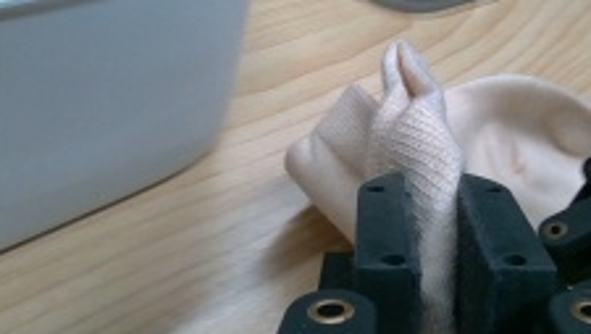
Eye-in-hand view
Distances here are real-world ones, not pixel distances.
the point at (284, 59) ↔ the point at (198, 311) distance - 0.111 metres.
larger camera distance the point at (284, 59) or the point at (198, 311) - The point at (284, 59).
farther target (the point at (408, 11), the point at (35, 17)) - The point at (408, 11).
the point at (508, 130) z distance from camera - 0.200 metres.
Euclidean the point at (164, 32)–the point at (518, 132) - 0.131 metres.
